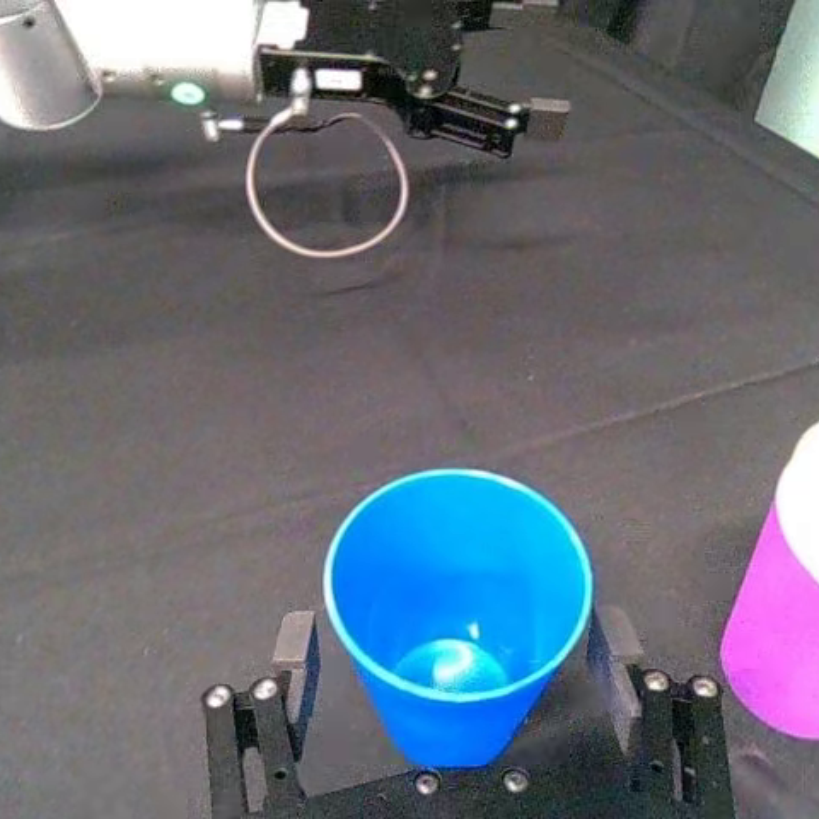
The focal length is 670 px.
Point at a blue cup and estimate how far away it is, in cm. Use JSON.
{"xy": [459, 580], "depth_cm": 21.3}
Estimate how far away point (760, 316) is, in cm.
36.4
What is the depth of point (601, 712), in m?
0.219
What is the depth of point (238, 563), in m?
0.261
